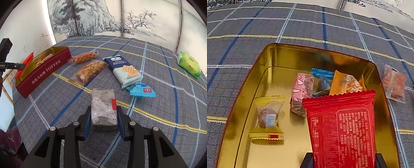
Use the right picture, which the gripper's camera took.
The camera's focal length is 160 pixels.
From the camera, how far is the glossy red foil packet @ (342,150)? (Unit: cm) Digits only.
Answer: 10.4
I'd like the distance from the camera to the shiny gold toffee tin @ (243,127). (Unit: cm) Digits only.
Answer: 18.1
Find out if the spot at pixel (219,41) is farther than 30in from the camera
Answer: No.
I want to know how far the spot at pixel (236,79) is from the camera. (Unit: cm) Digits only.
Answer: 24.4
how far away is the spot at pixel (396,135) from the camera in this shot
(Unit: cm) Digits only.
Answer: 20.6
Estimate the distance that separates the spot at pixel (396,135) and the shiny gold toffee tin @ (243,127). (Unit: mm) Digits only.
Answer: 222
